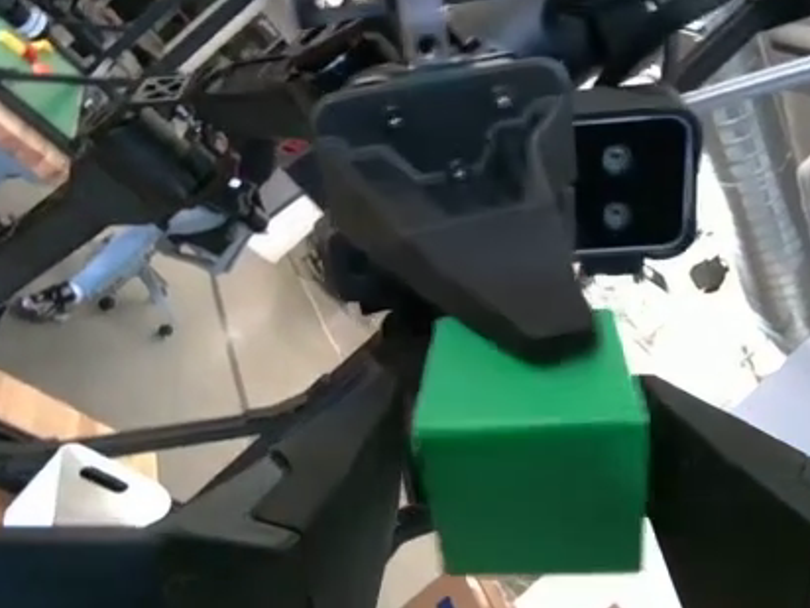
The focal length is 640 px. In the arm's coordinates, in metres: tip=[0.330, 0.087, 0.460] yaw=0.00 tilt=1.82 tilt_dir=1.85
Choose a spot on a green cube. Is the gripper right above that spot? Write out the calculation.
Green cube: at (529, 429)
Going straight down, the gripper lands at: (529, 406)
Gap right in the image ≈ 0.000 m
Gap up in the image ≈ -0.017 m
Image right, in the arm's axes = (cos(yaw), sin(yaw)) = (cos(0.00), sin(0.00)) = (1.000, 0.000)
Image up, in the arm's axes = (-sin(yaw), cos(yaw)) = (0.000, 1.000)
Move = gap right × image right + gap up × image up = 0.000 × (1.000, 0.000) + (-0.017) × (0.000, 1.000) = (0.000, -0.017) m
Target = tip + move = (0.330, 0.087) + (0.000, -0.017) = (0.330, 0.070) m
Length of the move = √(0.000² + (-0.017)²) = 0.017 m
Lined up (within 0.02 m)? 0.017 < 0.02, so yes
